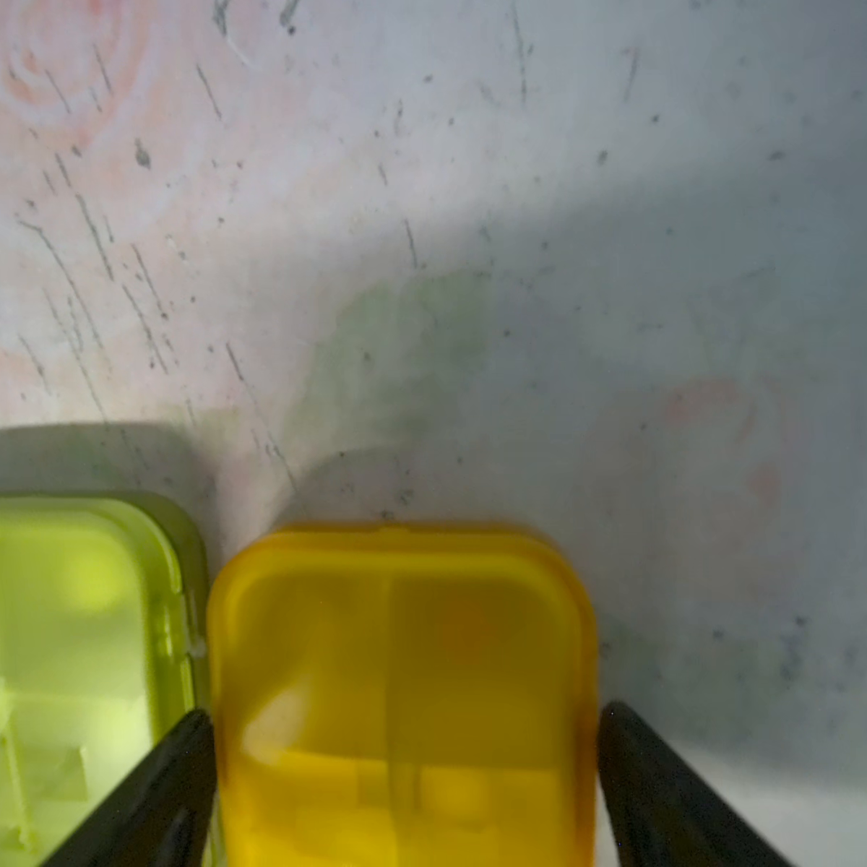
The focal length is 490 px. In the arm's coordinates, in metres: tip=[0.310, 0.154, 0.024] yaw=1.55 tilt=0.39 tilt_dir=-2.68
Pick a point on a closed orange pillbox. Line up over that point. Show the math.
Closed orange pillbox: pixel (400, 677)
Where the gripper would land: (396, 726)
Offset right in the image ≈ 0.003 m
Offset up in the image ≈ 0.015 m
Image right, in the arm's axes = (cos(yaw), sin(yaw)) = (cos(1.55), sin(1.55)) = (0.021, 1.000)
Image up, in the arm's axes = (-sin(yaw), cos(yaw)) = (-1.000, 0.021)
Move = offset right * image right + offset up * image up = 0.003 * (0.021, 1.000) + 0.015 * (-1.000, 0.021) = (-0.015, 0.003) m
Goal = tip + move = (0.310, 0.154) + (-0.015, 0.003) = (0.295, 0.157) m
Distance to move = sqrt((-0.015)^2 + 0.003^2) = 0.015 m
Lined up before moving (within 0.02 m)? 0.015 < 0.02, so yes
